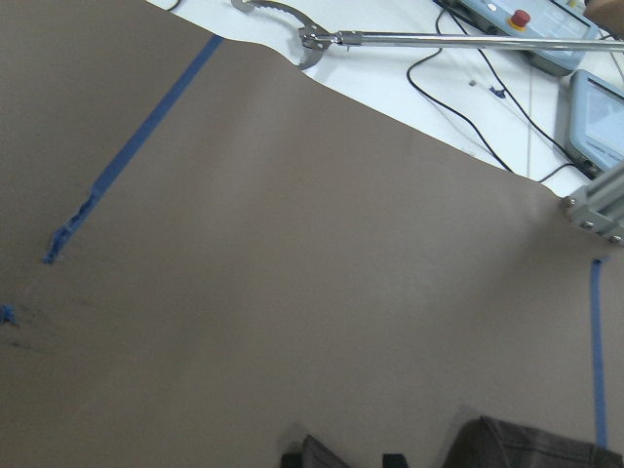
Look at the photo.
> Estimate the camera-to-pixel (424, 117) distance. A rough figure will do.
approx. 24 inches
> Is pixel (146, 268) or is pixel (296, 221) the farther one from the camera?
pixel (296, 221)
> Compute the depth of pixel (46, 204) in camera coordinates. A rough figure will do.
approx. 11 inches
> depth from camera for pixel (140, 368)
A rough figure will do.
approx. 10 inches
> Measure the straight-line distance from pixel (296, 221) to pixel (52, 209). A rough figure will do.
approx. 6 inches
